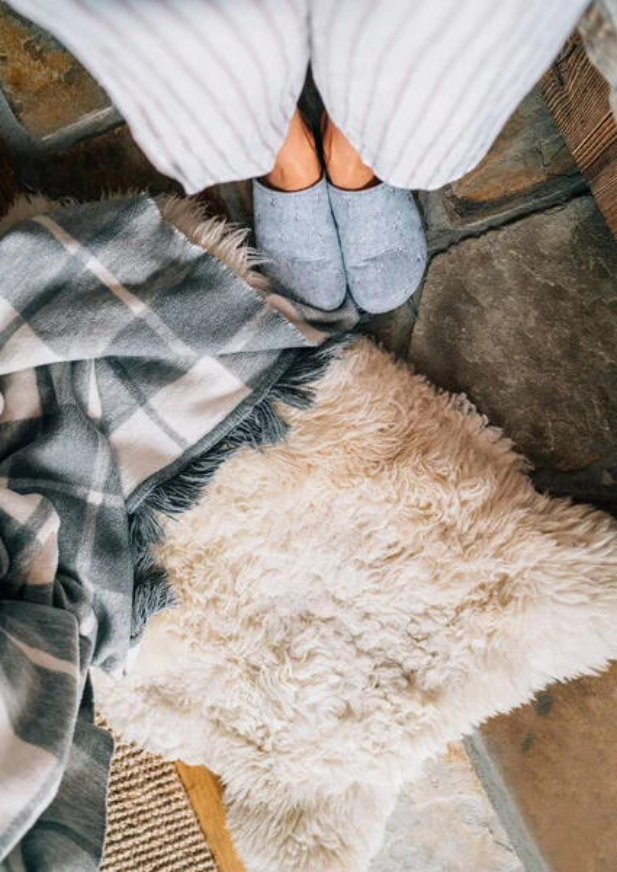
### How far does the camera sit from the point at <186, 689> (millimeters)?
1138 mm

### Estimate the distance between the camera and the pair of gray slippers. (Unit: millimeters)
1095 mm

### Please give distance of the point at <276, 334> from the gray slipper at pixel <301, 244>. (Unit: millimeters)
105 mm

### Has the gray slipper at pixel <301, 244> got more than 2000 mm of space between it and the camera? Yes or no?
no

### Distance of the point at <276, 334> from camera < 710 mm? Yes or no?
no

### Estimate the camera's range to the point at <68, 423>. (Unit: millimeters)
1035 mm

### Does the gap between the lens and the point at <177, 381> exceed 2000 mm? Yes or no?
no

